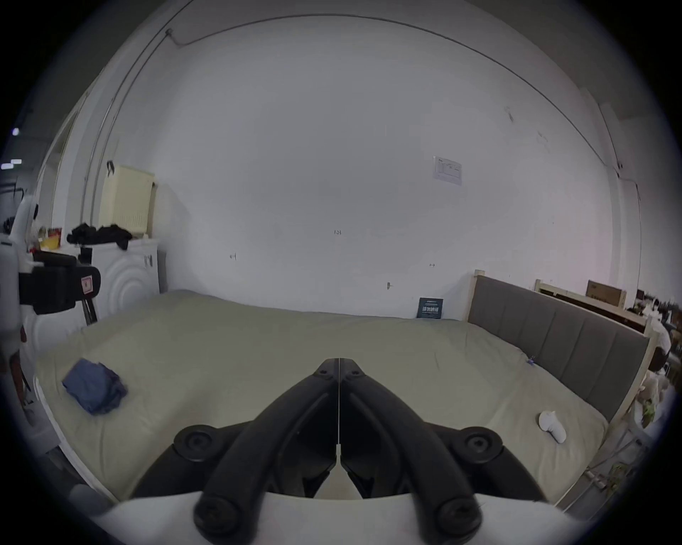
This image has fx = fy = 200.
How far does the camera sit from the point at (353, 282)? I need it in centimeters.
The depth is 117.8 cm.
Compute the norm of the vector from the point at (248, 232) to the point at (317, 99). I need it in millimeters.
Looks like 995 mm.
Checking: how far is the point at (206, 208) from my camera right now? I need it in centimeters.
I'd estimate 109.1 cm.
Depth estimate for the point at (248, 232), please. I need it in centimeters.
The point at (248, 232) sits about 112.4 cm away.
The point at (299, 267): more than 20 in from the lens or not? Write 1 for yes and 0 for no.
1
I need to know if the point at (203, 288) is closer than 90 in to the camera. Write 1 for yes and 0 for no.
1
